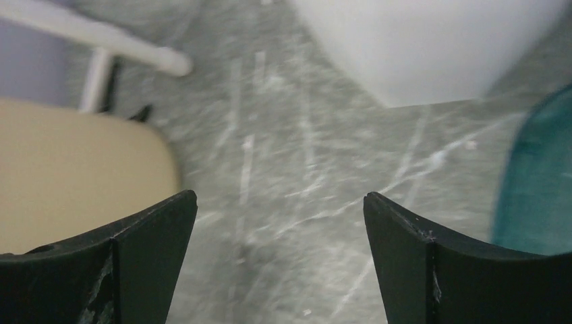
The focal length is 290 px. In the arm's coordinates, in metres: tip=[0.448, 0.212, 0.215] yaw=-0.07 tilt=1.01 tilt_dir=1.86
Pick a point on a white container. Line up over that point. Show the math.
White container: at (427, 50)
Where the gripper would land: (375, 184)
Gap right in the image ~ 0.057 m
Gap up in the image ~ 0.139 m
Image right, in the arm's axes = (cos(yaw), sin(yaw)) = (cos(-0.07), sin(-0.07)) = (0.998, -0.070)
Image up, in the arm's axes = (-sin(yaw), cos(yaw)) = (0.070, 0.998)
Move = gap right * image right + gap up * image up = 0.057 * (0.998, -0.070) + 0.139 * (0.070, 0.998) = (0.067, 0.135) m
Target = tip + move = (0.448, 0.212) + (0.067, 0.135) = (0.515, 0.347) m
Length of the move = sqrt(0.067**2 + 0.135**2) = 0.151 m
Lined up already (within 0.02 m)? 0.151 >= 0.02, so no
